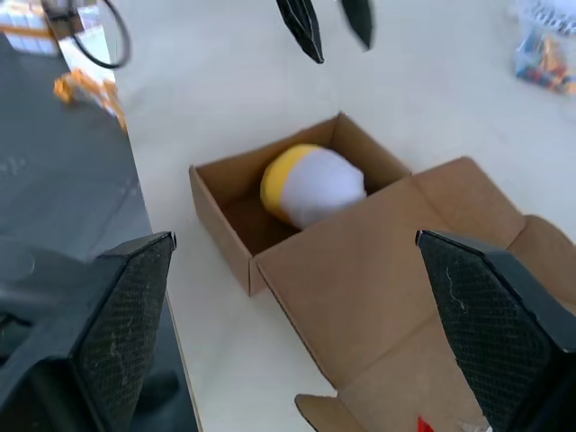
<question>Need the farther of the spot at 493,357 and the spot at 252,311 from the camera.</question>
<answer>spot at 252,311</answer>
<question>What depth would a depth sensor at the camera report for the spot at 385,337 in centimetres? A rough figure will do.</question>
<answer>20</answer>
<question>distance camera the spot at 143,98
Answer in centimetres. A rough figure will do.</question>
<answer>42</answer>
<question>How far is the spot at 453,248 from where the picture was taken in centimetres? A rough figure will do.</question>
<answer>8</answer>
<question>Hey, which is nearer the camera, the spot at 501,276 or the spot at 469,191?</question>
<answer>spot at 501,276</answer>
<question>Say how far the spot at 469,191 is from the spot at 252,311. Answer in centimetres. A rough figure will do.</question>
<answer>18</answer>
<question>What is the direct line distance between the spot at 453,248 and the spot at 385,337 in centimetres? A rough figure will do.</question>
<answer>13</answer>
<question>Distance, the spot at 501,276 to the spot at 143,98 in centimetres? A rough figure will do.</question>
<answer>44</answer>
